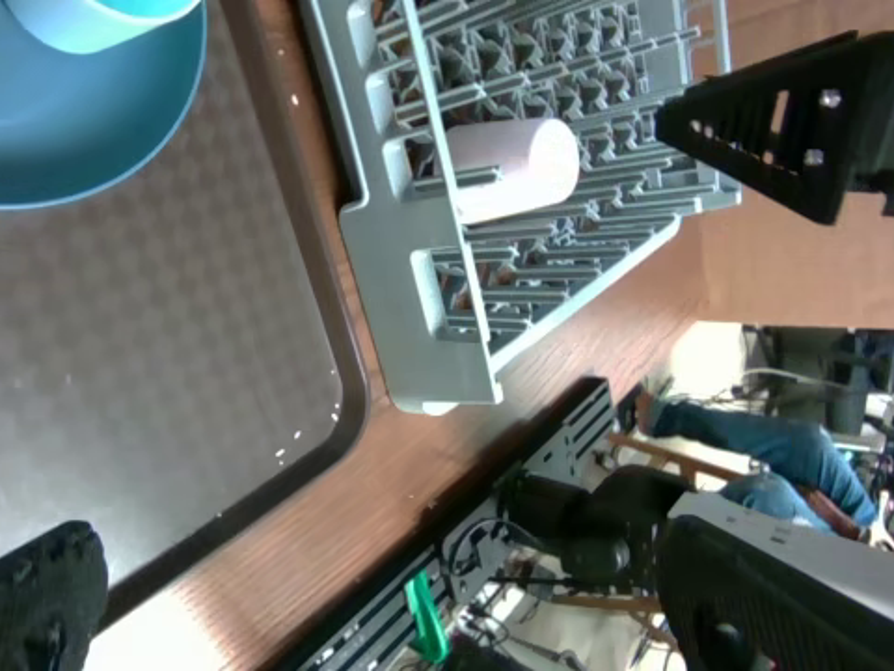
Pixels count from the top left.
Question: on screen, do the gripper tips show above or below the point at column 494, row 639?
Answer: The gripper tips appear above the point at column 494, row 639 in the picture.

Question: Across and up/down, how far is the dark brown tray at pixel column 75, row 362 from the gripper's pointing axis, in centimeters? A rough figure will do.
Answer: Shift 16 centimeters left and 8 centimeters down.

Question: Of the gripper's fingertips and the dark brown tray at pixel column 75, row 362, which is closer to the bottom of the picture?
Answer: The gripper's fingertips are nearer the bottom of the picture than the dark brown tray at pixel column 75, row 362.

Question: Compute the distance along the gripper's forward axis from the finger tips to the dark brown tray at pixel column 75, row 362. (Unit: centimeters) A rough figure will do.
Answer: 20 centimeters in the pointing direction.

